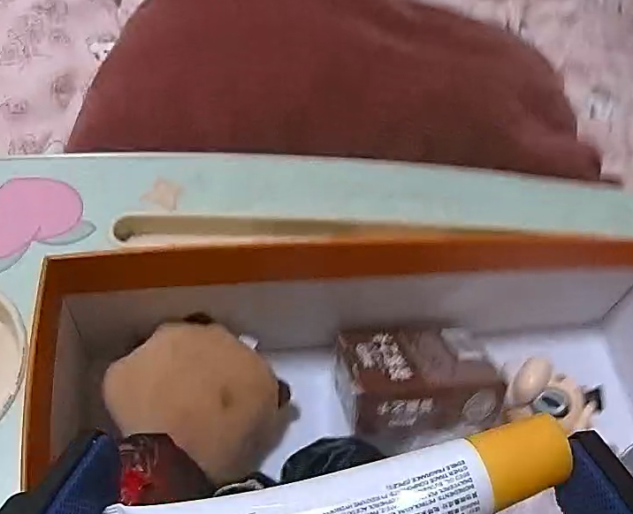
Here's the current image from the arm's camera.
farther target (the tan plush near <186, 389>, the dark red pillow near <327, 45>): The dark red pillow
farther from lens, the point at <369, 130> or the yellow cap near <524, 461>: The point at <369, 130>
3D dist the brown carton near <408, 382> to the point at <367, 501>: 0.084 meters
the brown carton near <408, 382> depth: 0.173 meters
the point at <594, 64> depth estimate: 0.609 meters
